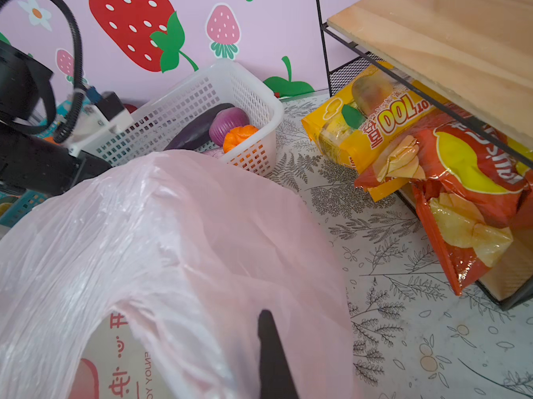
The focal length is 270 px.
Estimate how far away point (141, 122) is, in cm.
52.0
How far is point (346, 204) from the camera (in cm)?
35.5
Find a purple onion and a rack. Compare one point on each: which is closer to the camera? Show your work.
Purple onion: pixel (232, 118), depth ≈ 45.5 cm
Rack: pixel (522, 42), depth ≈ 19.4 cm
Depths: 19.4 < 45.5
Closer to the camera: rack
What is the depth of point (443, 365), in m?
0.231
